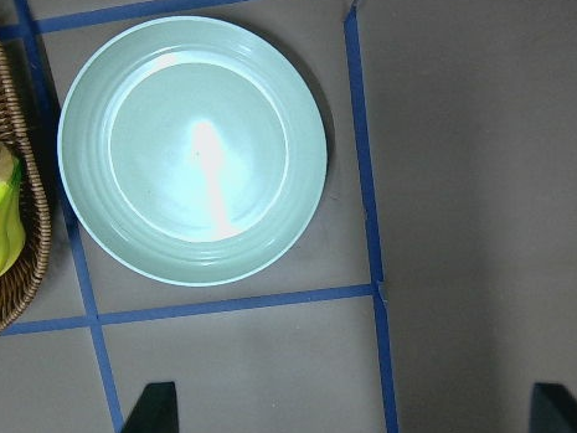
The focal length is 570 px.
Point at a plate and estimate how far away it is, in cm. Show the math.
Position in the image: (192, 140)
Edge pixels: (191, 16), (191, 284)
Span in the image = 284 - 16 = 268 px
True span ~ 19.8 cm
Depth = focal length * true span / span in the image = 570 * 19.8 / 268 = 42.1 cm
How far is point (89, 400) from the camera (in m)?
0.489
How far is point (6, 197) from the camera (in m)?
0.389
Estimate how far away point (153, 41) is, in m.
0.412
